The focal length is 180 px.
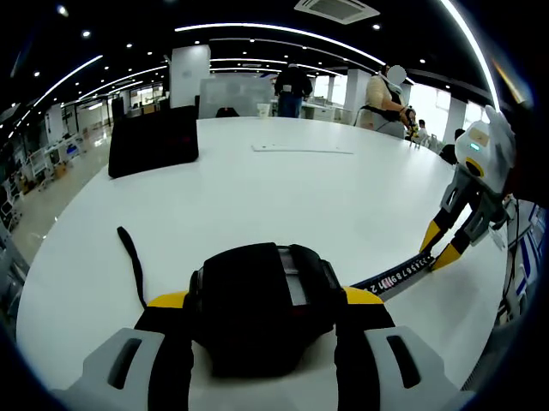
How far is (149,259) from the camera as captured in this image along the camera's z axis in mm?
158

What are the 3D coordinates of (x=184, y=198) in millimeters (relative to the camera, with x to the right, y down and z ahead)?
(-131, -16, 253)

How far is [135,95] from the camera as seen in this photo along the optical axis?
3.592 metres

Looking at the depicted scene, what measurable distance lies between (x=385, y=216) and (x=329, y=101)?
21.762ft

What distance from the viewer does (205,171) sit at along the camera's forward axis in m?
0.328

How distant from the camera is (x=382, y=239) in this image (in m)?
0.216

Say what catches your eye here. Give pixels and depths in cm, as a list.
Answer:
- case (256,283): 6.7 cm

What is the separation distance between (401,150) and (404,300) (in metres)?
0.907

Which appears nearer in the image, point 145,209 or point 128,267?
point 128,267

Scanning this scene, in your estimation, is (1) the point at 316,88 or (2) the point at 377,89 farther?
(1) the point at 316,88

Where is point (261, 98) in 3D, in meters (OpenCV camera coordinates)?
(-0.063, -0.713, 1.025)

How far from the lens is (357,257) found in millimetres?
192

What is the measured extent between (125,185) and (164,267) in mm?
242

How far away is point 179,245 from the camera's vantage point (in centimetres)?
18.1

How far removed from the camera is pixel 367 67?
152.31 inches

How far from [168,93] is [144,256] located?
16.315ft

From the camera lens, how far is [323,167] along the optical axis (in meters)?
0.392

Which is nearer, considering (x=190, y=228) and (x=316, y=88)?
(x=190, y=228)
